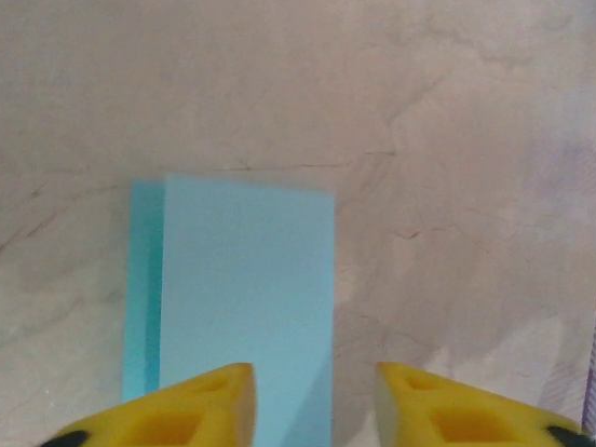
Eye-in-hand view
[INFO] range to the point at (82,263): 14 cm
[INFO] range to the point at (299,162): 19 cm
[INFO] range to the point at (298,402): 20 cm
